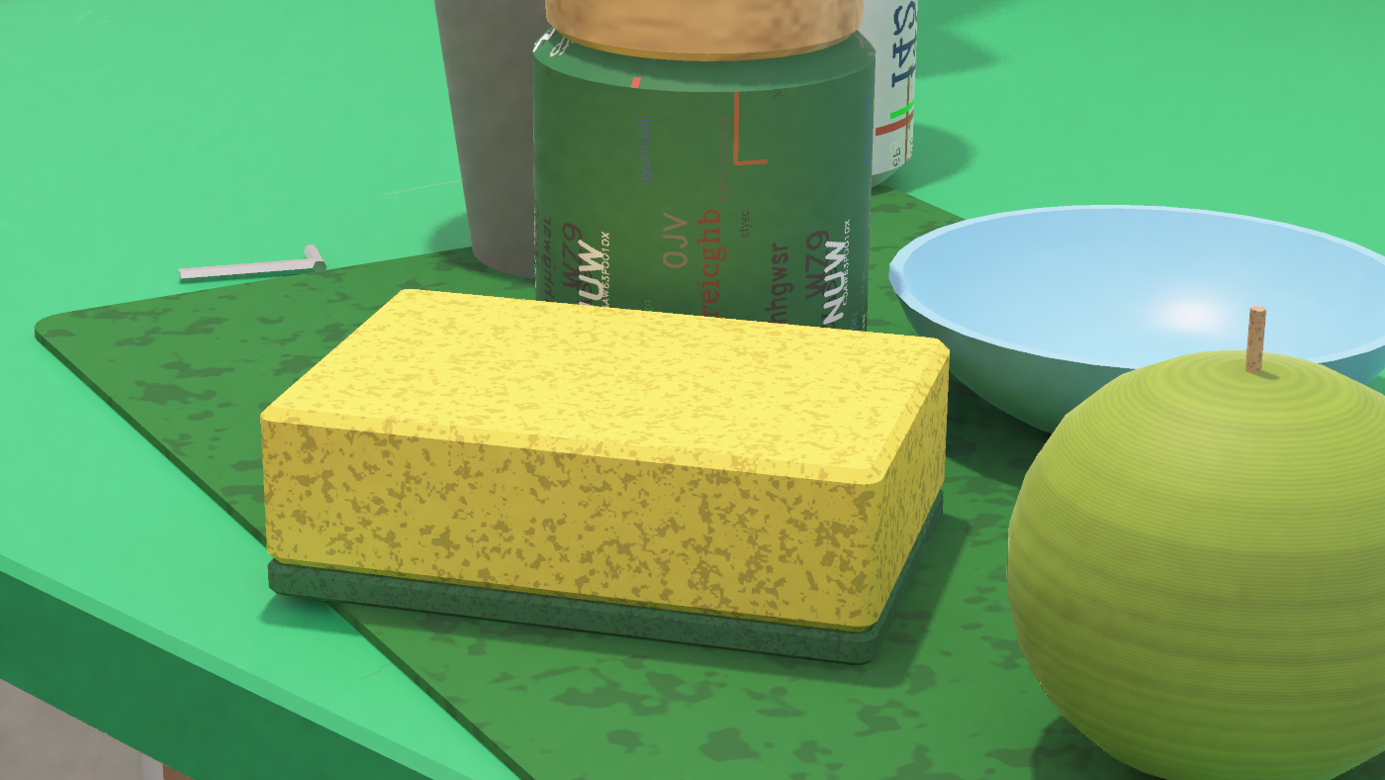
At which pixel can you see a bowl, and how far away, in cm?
(1131, 297), 64.5 cm

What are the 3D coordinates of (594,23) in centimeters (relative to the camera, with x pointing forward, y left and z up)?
(55.5, 1.9, 7.2)

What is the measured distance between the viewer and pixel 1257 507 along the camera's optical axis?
0.414m

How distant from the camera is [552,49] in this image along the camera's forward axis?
569mm

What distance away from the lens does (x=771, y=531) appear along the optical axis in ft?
1.591

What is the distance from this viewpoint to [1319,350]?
616 millimetres

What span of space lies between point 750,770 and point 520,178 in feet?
0.845

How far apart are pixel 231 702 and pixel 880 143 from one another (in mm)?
319

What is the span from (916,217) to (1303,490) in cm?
33.5

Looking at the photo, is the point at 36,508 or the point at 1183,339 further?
the point at 1183,339

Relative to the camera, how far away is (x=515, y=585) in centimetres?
50.2

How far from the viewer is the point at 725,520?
1.596 feet

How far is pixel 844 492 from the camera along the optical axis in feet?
1.572

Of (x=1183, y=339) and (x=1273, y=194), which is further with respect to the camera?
(x=1273, y=194)

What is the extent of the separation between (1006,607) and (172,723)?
6.03 inches

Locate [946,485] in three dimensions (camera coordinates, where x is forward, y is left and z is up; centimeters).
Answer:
(56.9, -5.1, -1.9)

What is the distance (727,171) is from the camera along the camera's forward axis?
55.4 cm

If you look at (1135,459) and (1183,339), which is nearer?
(1135,459)
